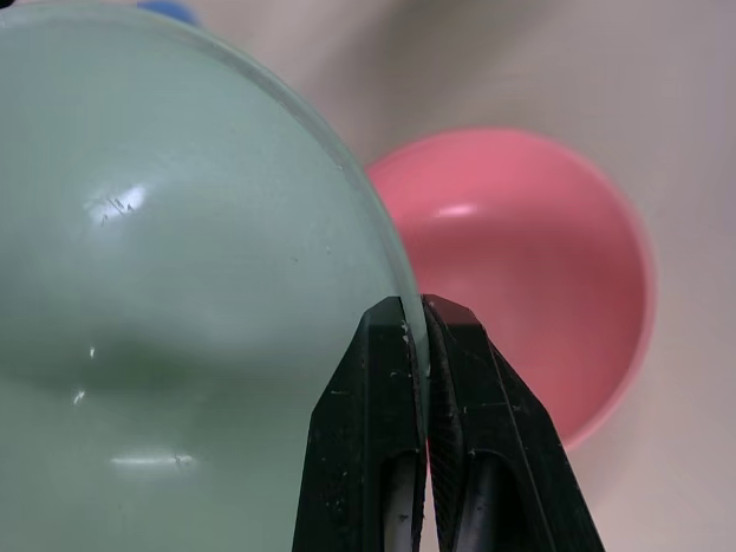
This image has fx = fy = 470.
How far into the scene is the pink bowl at (516, 262), counting from the camera (cm)? Digits only.
20.8
What distance separates the spot at (196, 452) from the camera (cm)? Digits only.
13.4
Is distance camera to the spot at (359, 453) smaller than 3 cm? Return a boolean.
false
Estimate the camera's range to the spot at (320, 494). (in cm) Digits only.
5.8
Relative to the camera, is the spot at (508, 476) farther off than the spot at (164, 367)? Return a boolean.
false
How far apart are the pink bowl at (516, 262) and the spot at (508, 476) in real space, point to point (cm)? Digits only.
15.9
For my depth test, please say which of the spot at (401, 160) and the spot at (395, 28) is the farther object.
spot at (395, 28)
